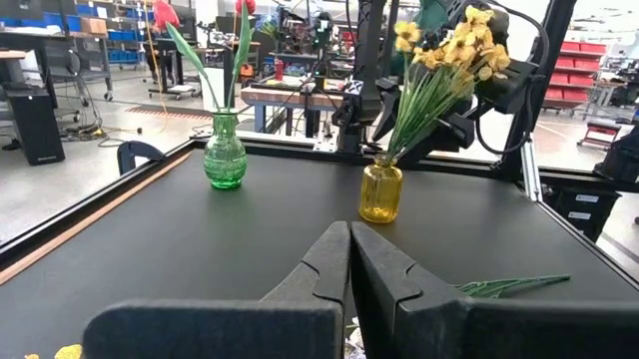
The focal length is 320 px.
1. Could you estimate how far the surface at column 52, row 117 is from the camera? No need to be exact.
3.1 m
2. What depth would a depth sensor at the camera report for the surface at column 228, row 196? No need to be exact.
0.6 m
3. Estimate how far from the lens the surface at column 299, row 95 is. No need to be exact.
1.8 m
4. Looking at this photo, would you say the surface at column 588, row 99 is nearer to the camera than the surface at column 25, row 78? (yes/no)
no
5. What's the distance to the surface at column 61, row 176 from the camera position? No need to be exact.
2.9 m
